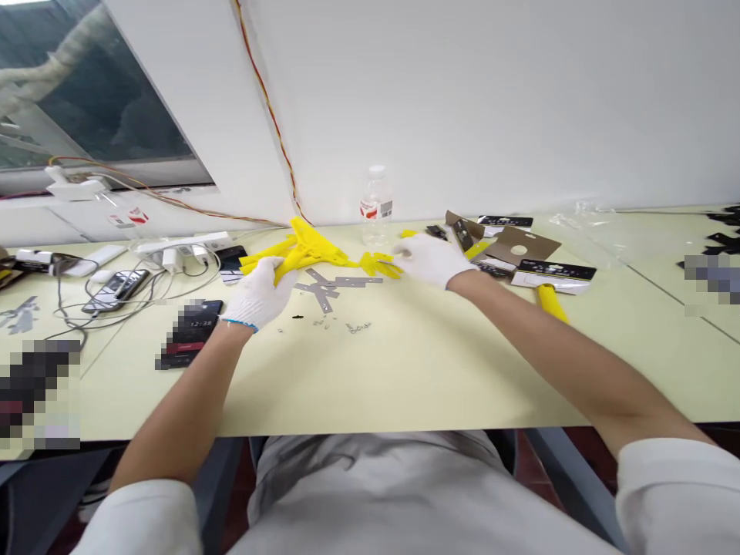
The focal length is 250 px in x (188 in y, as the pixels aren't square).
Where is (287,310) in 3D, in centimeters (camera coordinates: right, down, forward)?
(-16.0, 8.2, 45.4)

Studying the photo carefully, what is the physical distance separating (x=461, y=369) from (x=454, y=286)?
0.159m

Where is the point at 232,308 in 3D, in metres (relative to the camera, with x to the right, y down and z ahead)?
(-0.187, 0.056, 0.313)

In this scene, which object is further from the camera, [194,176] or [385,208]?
[194,176]

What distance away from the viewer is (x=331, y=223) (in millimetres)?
692

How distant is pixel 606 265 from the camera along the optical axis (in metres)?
0.567

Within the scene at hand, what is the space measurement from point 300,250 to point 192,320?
0.267 m

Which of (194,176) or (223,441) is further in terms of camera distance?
(194,176)

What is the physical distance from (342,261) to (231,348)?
33.1 centimetres

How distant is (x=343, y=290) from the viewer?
495mm

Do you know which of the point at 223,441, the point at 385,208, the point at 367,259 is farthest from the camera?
the point at 367,259

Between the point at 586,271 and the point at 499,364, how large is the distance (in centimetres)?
29.3

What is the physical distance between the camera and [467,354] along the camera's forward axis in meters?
0.377

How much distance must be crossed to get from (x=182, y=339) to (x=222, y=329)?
0.201 metres

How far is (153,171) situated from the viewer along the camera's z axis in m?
0.586

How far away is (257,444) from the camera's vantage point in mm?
445

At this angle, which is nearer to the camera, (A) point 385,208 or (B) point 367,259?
(A) point 385,208

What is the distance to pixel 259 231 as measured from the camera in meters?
0.652

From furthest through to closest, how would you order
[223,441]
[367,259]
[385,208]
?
[367,259], [385,208], [223,441]

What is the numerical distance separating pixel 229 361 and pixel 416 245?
345 millimetres

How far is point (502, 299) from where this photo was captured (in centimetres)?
32.4

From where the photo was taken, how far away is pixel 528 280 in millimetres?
509

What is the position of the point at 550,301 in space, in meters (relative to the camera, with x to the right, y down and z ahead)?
(0.316, 0.057, 0.475)
